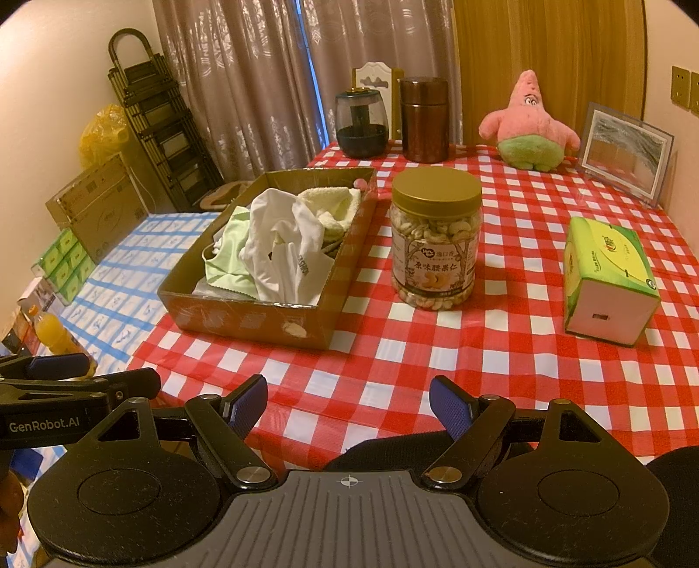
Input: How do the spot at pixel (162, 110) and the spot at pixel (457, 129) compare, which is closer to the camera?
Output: the spot at pixel (457, 129)
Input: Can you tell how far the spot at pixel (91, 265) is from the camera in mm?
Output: approx. 1187 mm
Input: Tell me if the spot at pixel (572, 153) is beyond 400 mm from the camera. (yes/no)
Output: yes
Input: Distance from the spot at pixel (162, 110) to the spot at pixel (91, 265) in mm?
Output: approx. 1262 mm
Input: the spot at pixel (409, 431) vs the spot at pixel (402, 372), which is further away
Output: the spot at pixel (402, 372)
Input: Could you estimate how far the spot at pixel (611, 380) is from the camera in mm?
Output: approx. 245 mm
